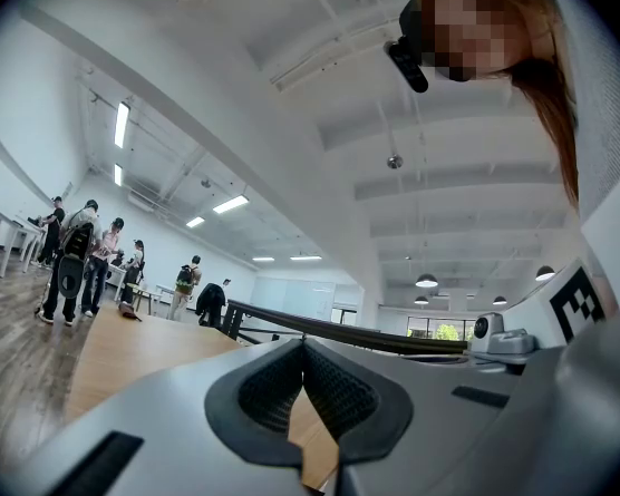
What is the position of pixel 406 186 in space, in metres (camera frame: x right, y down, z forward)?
(2.029, -1.308, 3.216)

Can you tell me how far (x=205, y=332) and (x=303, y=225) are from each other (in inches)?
72.63

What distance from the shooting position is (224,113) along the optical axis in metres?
1.244

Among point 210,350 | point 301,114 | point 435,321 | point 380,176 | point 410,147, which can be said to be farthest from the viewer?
point 435,321

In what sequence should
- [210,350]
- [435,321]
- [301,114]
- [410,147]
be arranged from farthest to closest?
[435,321]
[410,147]
[301,114]
[210,350]

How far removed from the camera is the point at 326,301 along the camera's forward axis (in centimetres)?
552.0

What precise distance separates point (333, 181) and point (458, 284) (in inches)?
262.29

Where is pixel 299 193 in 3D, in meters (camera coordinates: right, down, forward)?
(-0.139, -0.736, 2.211)

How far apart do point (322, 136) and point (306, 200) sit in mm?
1396

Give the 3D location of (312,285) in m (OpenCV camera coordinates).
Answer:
(0.101, 1.319, 5.746)

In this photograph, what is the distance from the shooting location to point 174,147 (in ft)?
8.670

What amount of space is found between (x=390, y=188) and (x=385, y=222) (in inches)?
55.11

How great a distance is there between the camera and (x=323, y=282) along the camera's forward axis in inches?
228.83

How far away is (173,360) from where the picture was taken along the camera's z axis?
426 mm

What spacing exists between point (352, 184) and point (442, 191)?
202.7 cm

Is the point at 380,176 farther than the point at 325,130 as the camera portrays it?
Yes

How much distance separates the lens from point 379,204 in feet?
13.332

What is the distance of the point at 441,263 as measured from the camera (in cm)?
550.5

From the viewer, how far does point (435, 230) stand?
415.7cm

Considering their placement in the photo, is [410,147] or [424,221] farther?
[424,221]

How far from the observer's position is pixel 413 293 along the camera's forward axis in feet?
20.267

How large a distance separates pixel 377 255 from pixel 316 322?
566.5cm

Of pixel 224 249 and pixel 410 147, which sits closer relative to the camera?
pixel 410 147
